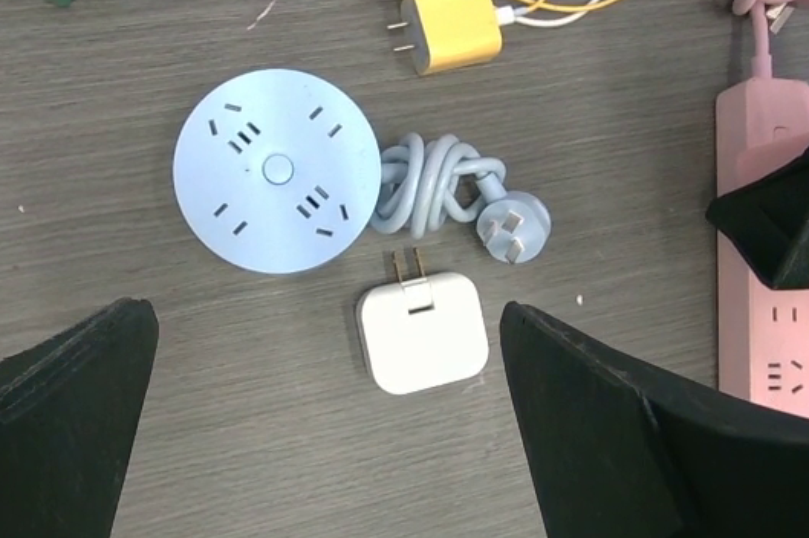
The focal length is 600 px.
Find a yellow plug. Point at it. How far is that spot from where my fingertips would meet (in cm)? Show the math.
Where the fingertips would meet: pixel (327, 316), depth: about 14.9 cm
Yellow plug: pixel (450, 19), depth: about 31.2 cm
Forward = object depth - fingertip depth = 31.2 - 14.9 = 16.3 cm
Right of the fingertips: about 6.0 cm
Down from the fingertips: about -13.5 cm
Total distance = sqrt(forward^2 + right^2 + down^2) = sqrt(16.3^2 + 6.0^2 + (-13.5)^2) = 22.0 cm
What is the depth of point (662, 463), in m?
0.079
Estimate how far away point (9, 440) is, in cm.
8.2
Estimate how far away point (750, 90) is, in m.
0.347
